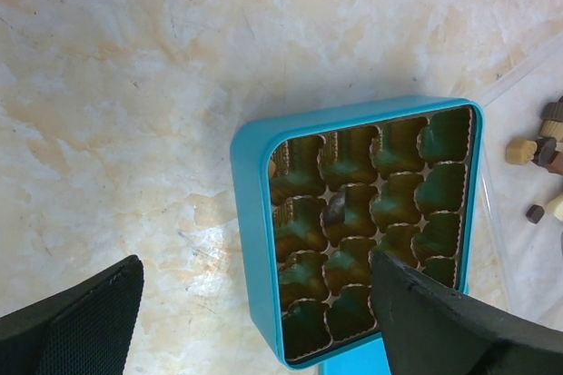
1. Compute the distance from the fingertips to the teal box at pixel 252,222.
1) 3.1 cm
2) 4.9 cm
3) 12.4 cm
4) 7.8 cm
3
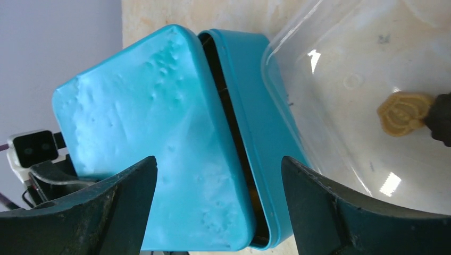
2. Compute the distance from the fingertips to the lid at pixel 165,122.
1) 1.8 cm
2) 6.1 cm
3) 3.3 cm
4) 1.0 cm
2
